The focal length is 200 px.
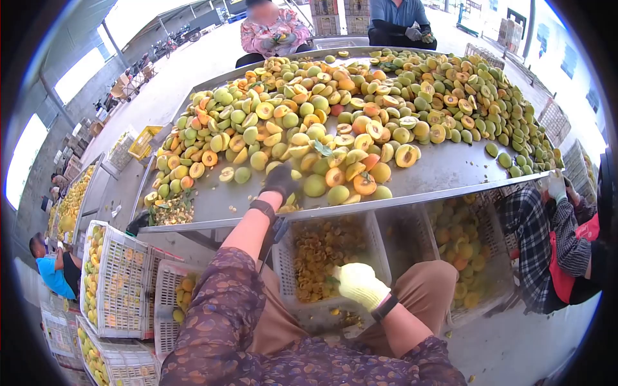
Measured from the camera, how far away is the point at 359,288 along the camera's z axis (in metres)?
0.369

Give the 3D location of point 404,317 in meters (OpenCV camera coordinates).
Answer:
(0.188, 0.238, 0.313)

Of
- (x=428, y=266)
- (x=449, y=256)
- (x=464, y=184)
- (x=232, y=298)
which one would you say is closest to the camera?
(x=232, y=298)

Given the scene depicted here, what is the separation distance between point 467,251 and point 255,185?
809 millimetres

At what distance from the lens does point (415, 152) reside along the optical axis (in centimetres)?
54.4

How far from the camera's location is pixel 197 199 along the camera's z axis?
2.113 feet

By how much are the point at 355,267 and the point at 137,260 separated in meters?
0.957

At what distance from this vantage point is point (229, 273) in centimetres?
29.5

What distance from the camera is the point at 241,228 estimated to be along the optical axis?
37.9cm

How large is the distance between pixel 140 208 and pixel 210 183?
448 millimetres

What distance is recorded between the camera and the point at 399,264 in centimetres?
78.3

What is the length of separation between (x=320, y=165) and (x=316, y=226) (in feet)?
1.428

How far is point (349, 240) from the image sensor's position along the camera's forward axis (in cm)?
82.7

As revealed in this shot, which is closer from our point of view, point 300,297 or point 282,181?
point 282,181

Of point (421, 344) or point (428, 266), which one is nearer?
point (421, 344)

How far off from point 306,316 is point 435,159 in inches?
32.08

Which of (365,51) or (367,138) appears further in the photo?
(365,51)

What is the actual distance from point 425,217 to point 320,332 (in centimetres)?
66.0

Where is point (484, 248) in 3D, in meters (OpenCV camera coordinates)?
(0.711, 0.205, 0.563)

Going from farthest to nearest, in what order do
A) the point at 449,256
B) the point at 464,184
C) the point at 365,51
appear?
the point at 365,51 → the point at 449,256 → the point at 464,184

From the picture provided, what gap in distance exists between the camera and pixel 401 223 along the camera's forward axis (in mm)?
876

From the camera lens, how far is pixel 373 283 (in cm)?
37.9

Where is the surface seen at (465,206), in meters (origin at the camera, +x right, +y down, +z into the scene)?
(0.738, 0.040, 0.741)
